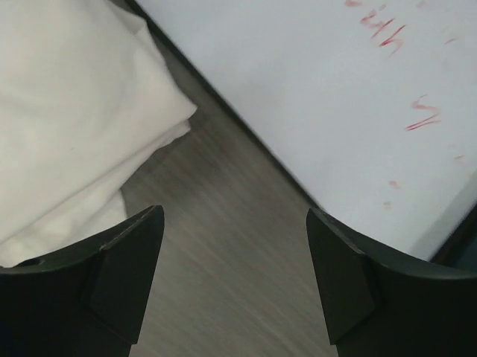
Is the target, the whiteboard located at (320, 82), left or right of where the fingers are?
right
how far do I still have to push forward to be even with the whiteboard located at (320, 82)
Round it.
16 centimeters
